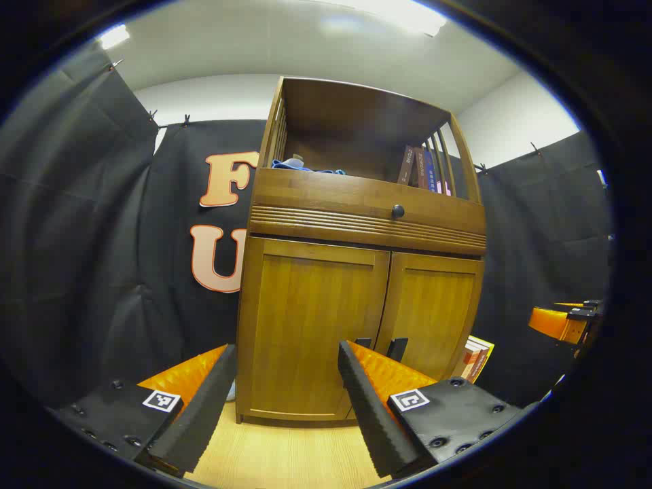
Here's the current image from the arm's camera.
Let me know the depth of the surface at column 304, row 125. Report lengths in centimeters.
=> about 78 centimeters
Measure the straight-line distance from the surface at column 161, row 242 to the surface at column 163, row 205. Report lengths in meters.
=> about 0.20 meters
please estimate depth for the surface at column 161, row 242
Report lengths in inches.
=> about 31 inches
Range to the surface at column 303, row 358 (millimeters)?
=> about 391 millimeters
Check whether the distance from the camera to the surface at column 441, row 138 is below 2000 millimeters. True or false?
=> true
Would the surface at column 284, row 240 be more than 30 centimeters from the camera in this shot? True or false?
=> true
